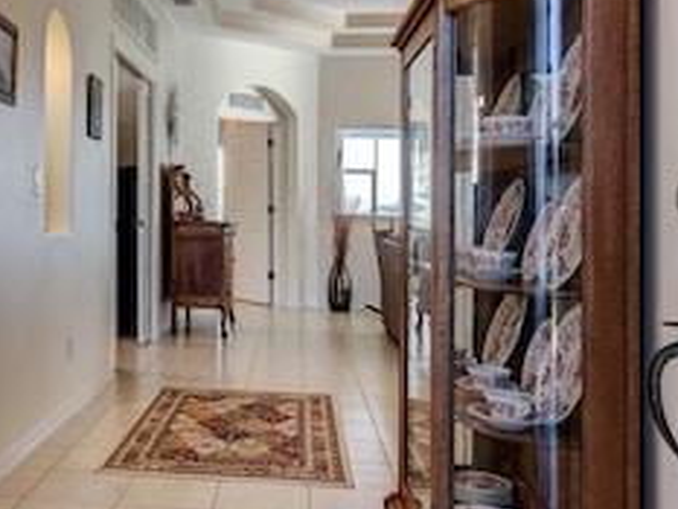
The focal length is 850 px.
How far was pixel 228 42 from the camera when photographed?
8.89m

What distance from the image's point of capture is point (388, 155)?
985cm

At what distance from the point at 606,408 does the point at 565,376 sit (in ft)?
0.34

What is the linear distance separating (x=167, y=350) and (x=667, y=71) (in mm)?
5436

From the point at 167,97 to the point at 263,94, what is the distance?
2.30 metres

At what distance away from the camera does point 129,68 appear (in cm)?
590

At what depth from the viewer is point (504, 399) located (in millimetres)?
1967

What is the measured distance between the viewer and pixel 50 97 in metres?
4.28

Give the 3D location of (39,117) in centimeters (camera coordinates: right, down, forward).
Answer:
(-140, -63, 374)

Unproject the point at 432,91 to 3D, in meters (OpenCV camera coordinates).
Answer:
(0.20, -0.38, 2.02)

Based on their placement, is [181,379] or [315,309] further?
[315,309]

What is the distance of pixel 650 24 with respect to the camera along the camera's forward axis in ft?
5.65

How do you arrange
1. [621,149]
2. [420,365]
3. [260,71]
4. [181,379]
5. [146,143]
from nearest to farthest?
[621,149]
[420,365]
[181,379]
[146,143]
[260,71]

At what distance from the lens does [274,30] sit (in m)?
8.53

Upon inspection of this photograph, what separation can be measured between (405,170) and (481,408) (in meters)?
0.74

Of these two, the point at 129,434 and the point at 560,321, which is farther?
the point at 129,434

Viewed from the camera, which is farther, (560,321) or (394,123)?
(394,123)

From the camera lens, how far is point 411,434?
238 cm

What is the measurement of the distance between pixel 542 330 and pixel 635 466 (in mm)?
306

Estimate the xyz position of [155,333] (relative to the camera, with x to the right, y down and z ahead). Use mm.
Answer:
(-1583, 666, 7121)

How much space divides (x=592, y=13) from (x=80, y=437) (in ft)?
10.2

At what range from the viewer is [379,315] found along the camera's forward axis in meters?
9.06

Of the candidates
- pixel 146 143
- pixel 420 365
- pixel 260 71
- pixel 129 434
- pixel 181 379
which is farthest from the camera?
pixel 260 71
